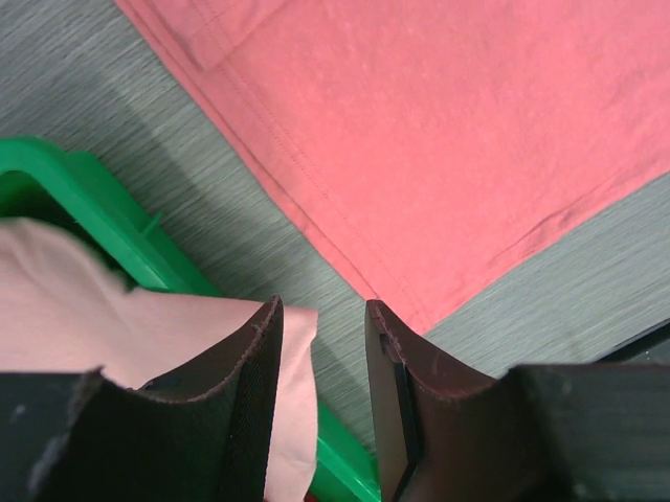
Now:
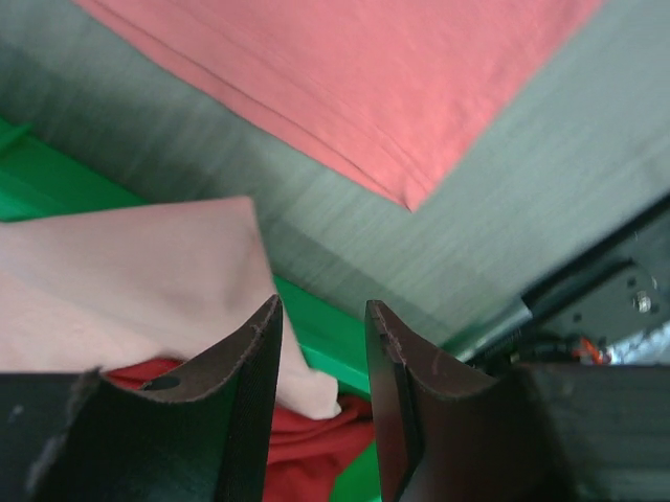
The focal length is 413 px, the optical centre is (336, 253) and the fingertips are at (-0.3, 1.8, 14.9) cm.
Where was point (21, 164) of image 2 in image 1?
[158, 245]
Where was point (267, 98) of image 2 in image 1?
[331, 234]
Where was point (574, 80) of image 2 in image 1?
[537, 277]
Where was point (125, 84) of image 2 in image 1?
[232, 198]
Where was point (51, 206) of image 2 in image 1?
[181, 285]
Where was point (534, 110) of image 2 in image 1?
[508, 291]
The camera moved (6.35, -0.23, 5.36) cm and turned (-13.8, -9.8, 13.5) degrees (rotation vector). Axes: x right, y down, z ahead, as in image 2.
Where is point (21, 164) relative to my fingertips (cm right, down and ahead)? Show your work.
Same point in image 1: (158, 245)
Lens distortion: small
Corrected for the turn = (158, 245) rotated by (13.8, 9.8, -13.5) degrees = (225, 180)
Disparity in x = 225 - 21 = 204 px
Pixels from centre = 225 - 336 = -111 px
Depth = (focal length · move right - pixels from centre · move ahead) / disparity = (413 · 6.35 - (-111) · 5.36) / 204 = (2622.55 - (-594.96)) / 204 = 3217.51 / 204 = 15.8 cm
Right of the camera = (x - centre x) · depth / focal length = (21 - 336) · 15.8 / 413 = -12.1 cm
Down from the camera = (y - centre y) · depth / focal length = (164 - 253) · 15.8 / 413 = -3.4 cm
Offset = (right, down, depth) - fingertips = (-12.1, -3.4, 15.8) - (-0.3, 1.8, 14.9) = (-11.8, -5.2, 0.9) cm
Would the fingertips close on that exact spot? no
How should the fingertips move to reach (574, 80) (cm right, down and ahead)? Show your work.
Same point in image 1: (537, 277)
Lens distortion: small
Corrected for the turn = (537, 277) rotated by (13.8, 9.8, -13.5) degrees = (629, 110)
Disparity in x = 629 - 574 = 55 px
Pixels from centre = 629 - 336 = 293 px
Depth = (focal length · move right - pixels from centre · move ahead) / disparity = (413 · 6.35 - 293 · 5.36) / 55 = (2622.55 - 1570.48) / 55 = 1052.07 / 55 = 19.1 cm
Right of the camera ≈ 11.2 cm
Down from the camera ≈ -8.2 cm
Offset = (right, down, depth) - fingertips = (11.2, -8.2, 19.1) - (-0.3, 1.8, 14.9) = (11.5, -10.0, 4.2) cm
Would the fingertips close on that exact spot? no
